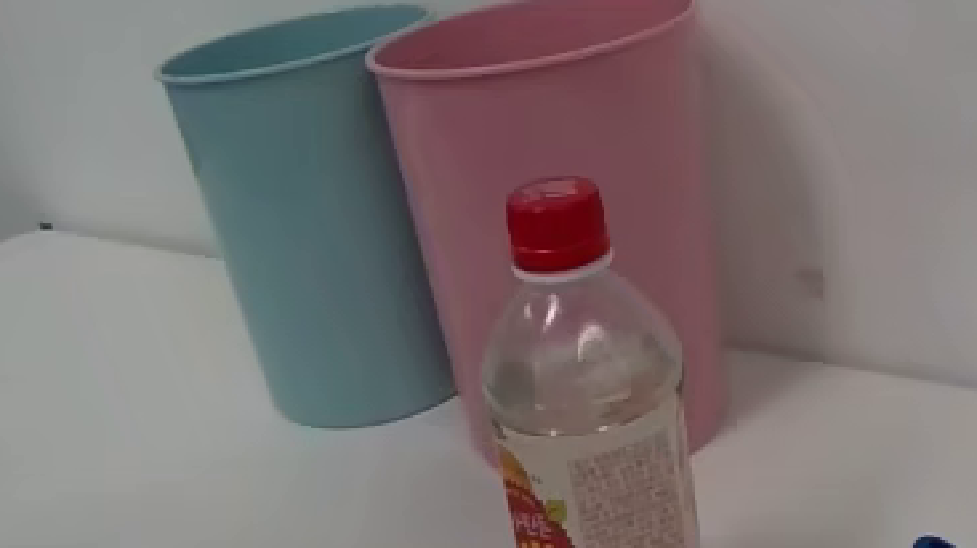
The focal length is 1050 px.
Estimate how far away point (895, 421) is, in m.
0.54
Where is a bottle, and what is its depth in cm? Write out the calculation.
Pixel: (594, 490)
Opposite edges: (499, 471), (687, 452)
Size in pixels = √((687 - 499)² + (471 - 452)²) = 189 px
Physical size ≈ 6.3 cm
Distance from the camera = focal length · physical size / size in pixels = 1050 · 6.3 / 189 = 35.0 cm
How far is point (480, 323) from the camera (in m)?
0.51
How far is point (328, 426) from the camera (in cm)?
62.8
